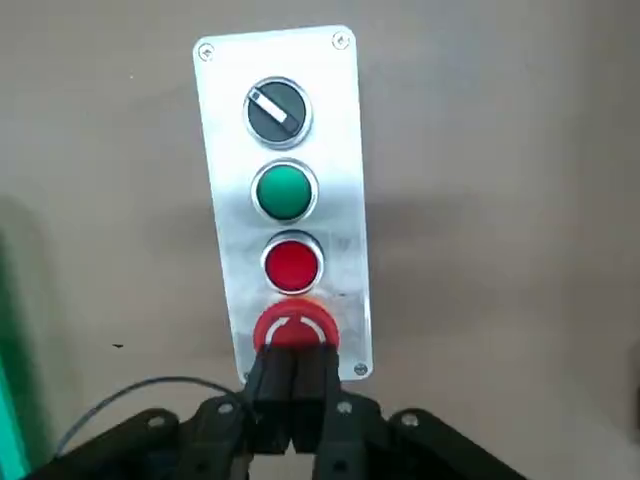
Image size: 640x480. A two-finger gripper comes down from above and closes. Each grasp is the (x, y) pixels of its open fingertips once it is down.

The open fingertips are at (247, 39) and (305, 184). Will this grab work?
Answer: No

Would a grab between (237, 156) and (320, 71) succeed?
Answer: Yes

